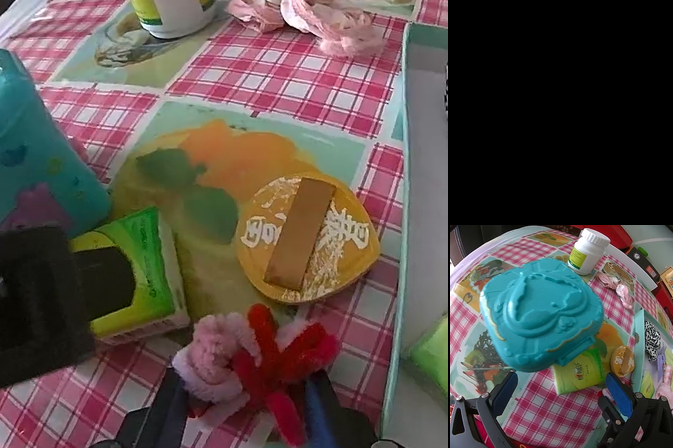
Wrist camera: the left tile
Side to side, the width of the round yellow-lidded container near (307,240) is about two inches.
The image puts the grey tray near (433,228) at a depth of five inches.
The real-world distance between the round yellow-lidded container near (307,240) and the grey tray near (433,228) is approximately two inches.
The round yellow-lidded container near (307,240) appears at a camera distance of five inches.
